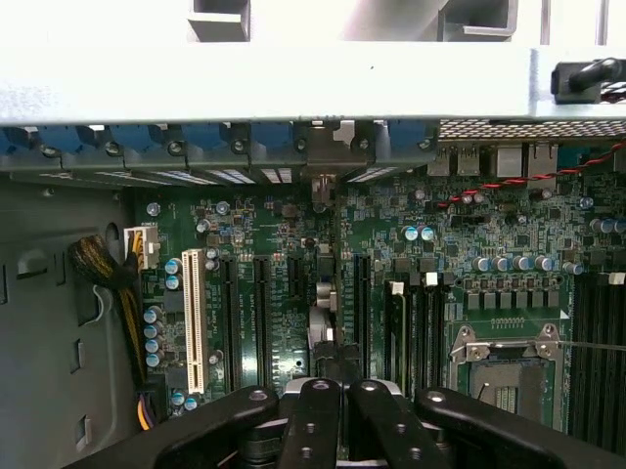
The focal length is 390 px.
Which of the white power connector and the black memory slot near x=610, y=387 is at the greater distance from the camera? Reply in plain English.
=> Between the white power connector and the black memory slot near x=610, y=387, the more distant from the lens is the black memory slot.
